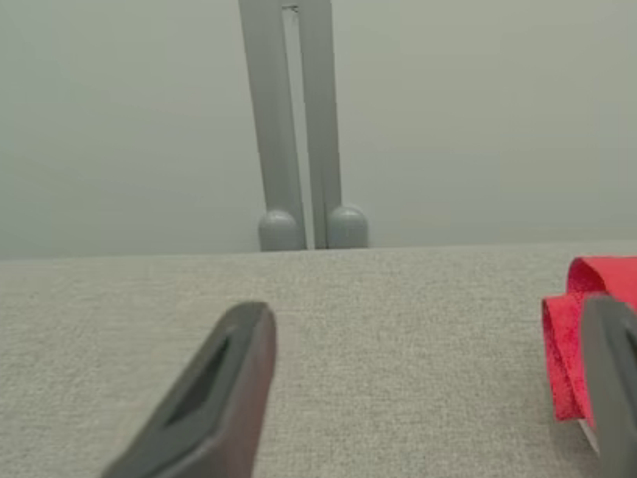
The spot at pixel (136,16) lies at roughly 28 inches from the camera.
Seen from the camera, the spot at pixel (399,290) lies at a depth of 16 inches.
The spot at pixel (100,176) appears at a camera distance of 31 inches.
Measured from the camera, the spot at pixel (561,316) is 12 inches away.
